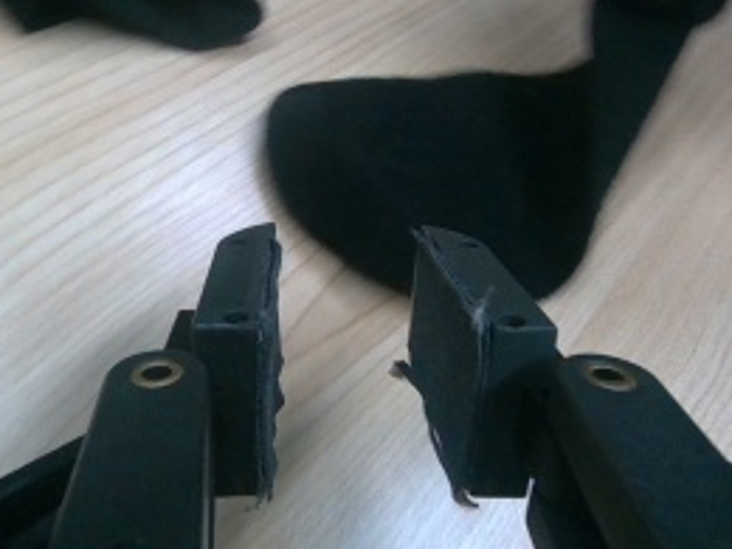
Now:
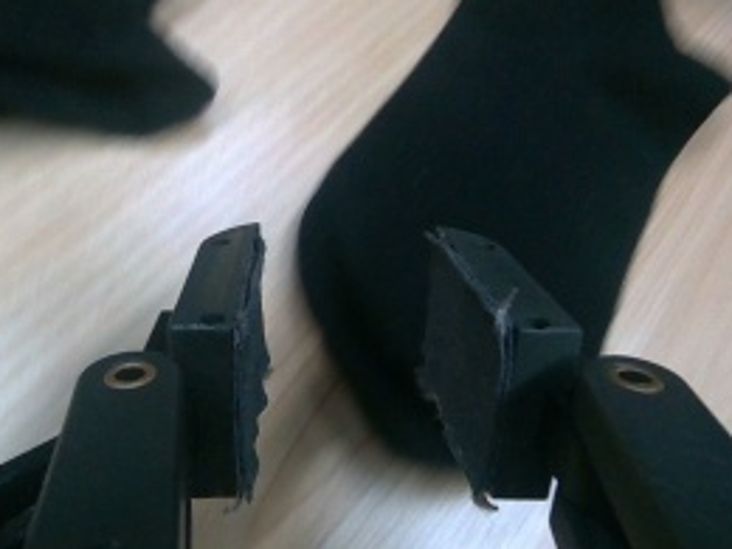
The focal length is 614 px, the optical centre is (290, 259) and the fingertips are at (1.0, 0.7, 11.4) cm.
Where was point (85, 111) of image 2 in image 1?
[150, 20]
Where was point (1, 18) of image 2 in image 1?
out of view
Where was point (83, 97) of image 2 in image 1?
[150, 5]
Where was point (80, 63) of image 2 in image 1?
out of view
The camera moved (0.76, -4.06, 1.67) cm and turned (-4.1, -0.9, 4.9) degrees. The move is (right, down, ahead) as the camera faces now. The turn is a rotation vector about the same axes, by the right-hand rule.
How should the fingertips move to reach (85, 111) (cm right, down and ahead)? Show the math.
Match in image 1: (150, 20)
Lens distortion: small
Corrected for the turn = (150, 20) rotated by (4.1, 0.9, -4.9) degrees = (134, -18)
Shift in y = -18 − 111 = -129 px
Pixels from centre = -18 − 259 = -277 px
Depth = (focal length × move down − pixels from centre × move ahead) / shift = (614 × (-4.06) − (-277) × 1.67) / (-129) = (-2492.84 − (-462.59)) / (-129) = -2030.25 / (-129) = 15.7 cm
Right of the camera = (x − centre x) × depth / focal length = (85 − 290) × 15.7 / 614 = -5.2 cm
Down from the camera = (y − centre y) × depth / focal length = (111 − 259) × 15.7 / 614 = -3.8 cm
From the fingertips = (right, down, depth) − fingertips = (-5.2, -3.8, 15.7) − (1.0, 0.7, 11.4) = (-6.2, -4.5, 4.3) cm
Between the fingers? no
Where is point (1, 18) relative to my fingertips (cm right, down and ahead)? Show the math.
Match in image 1: out of view, so can't triangulate
Estimated depth ≈ 14.1 cm
Right of the camera = (x − centre x) × depth / focal length = (1 − 290) × 14.1 / 614 = -6.6 cm
Down from the camera = (y − centre y) × depth / focal length = (18 − 259) × 14.1 / 614 = -5.5 cm
From the fingertips = (right, down, depth) − fingertips = (-6.6, -5.5, 14.1) − (1.0, 0.7, 11.4) = (-7.6, -6.2, 2.7) cm
Between the fingers? no
